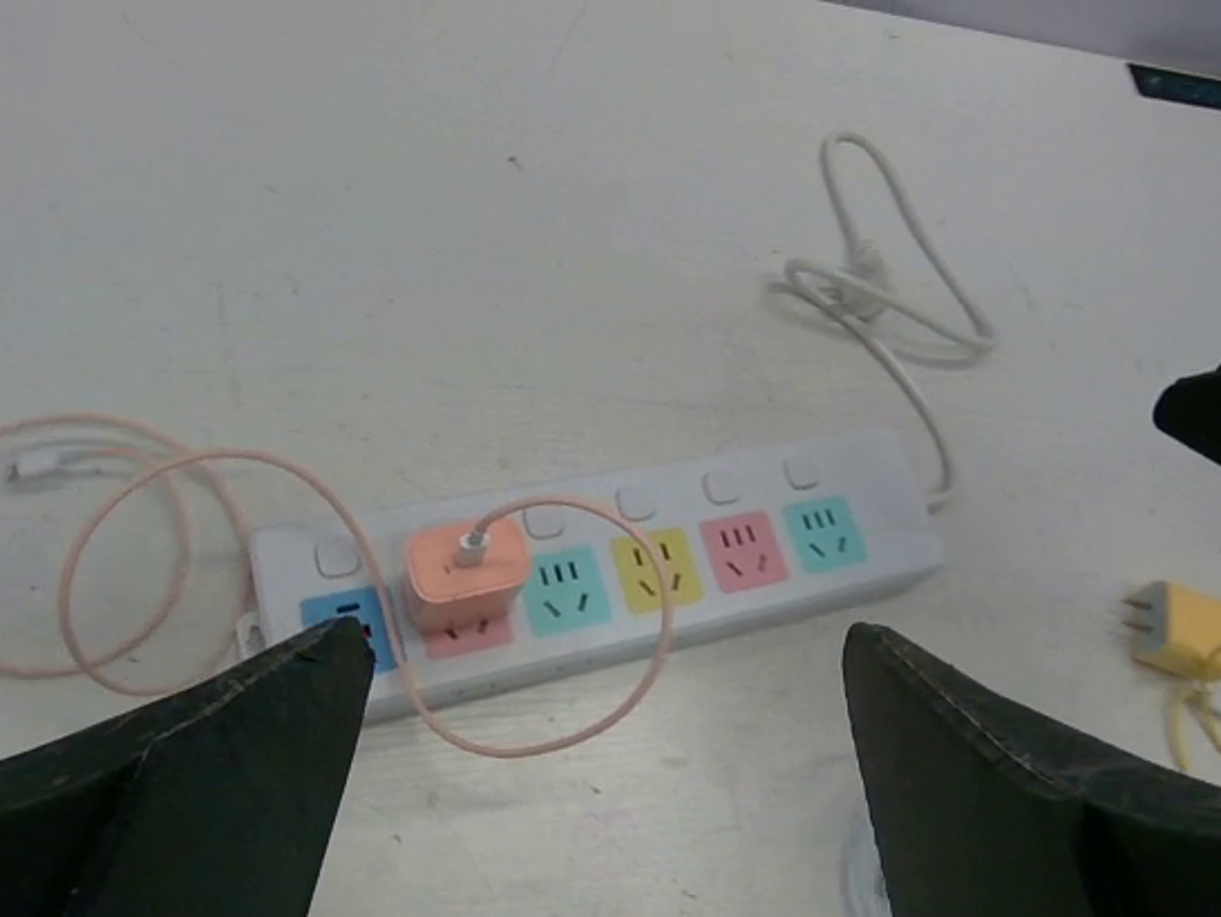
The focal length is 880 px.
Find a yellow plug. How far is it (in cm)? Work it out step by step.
Position in the image: (1184, 627)
Endpoints: (1182, 587), (1182, 676)
Size in pixels = 676 - 587 = 89 px
True size ≈ 4.7 cm
Distance from the camera = focal length * true size / size in pixels = 880 * 4.7 / 89 = 46.5 cm
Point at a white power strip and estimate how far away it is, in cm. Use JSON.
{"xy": [772, 535], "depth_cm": 39.5}
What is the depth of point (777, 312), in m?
0.482
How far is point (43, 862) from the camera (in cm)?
6.9
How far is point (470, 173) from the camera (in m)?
0.461
